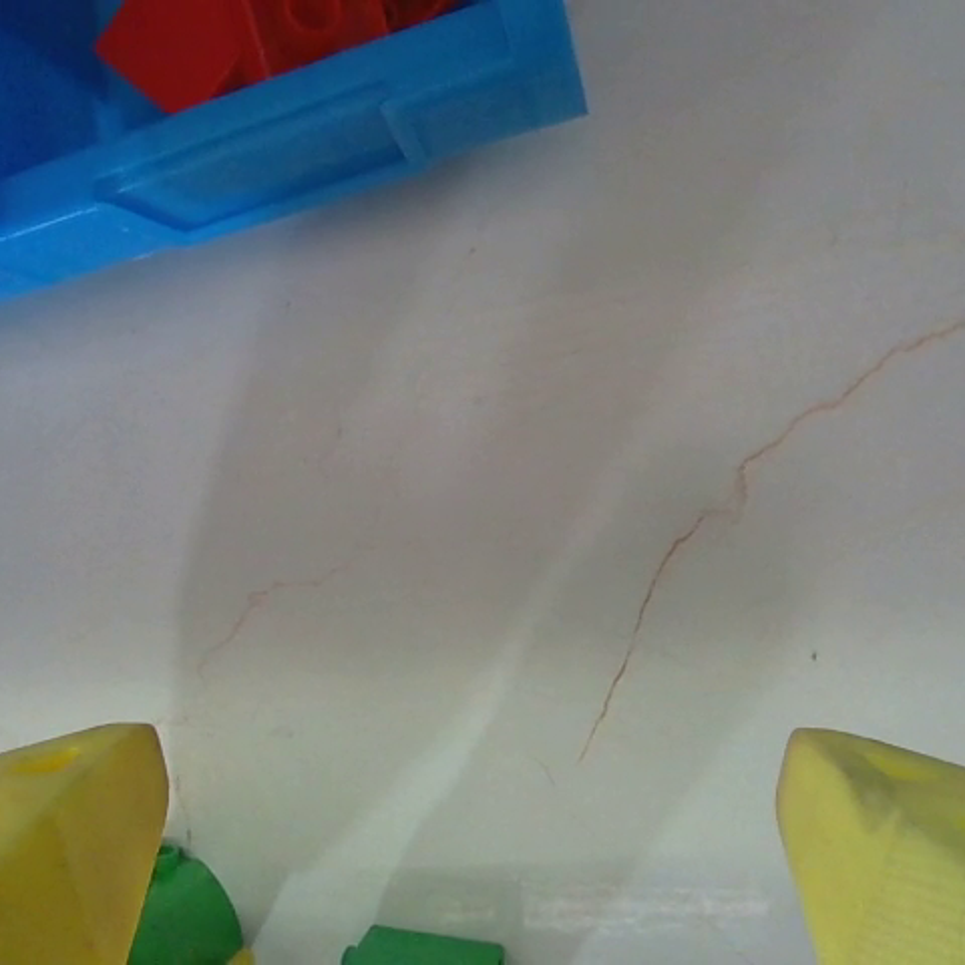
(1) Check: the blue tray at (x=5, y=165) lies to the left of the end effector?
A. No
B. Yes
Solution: B
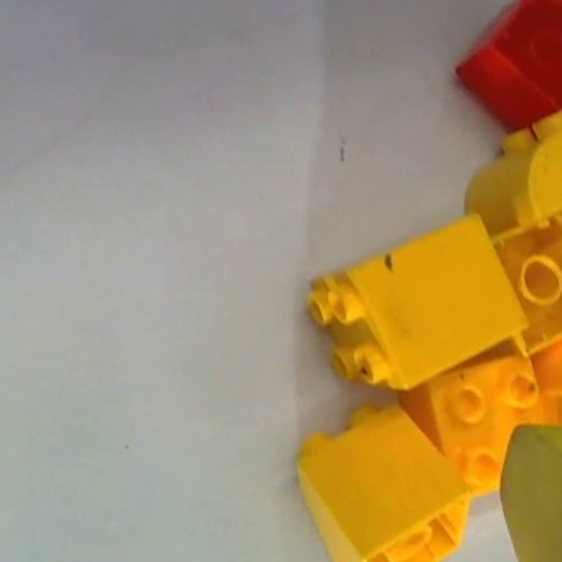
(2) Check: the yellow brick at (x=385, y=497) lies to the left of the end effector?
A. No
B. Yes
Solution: A
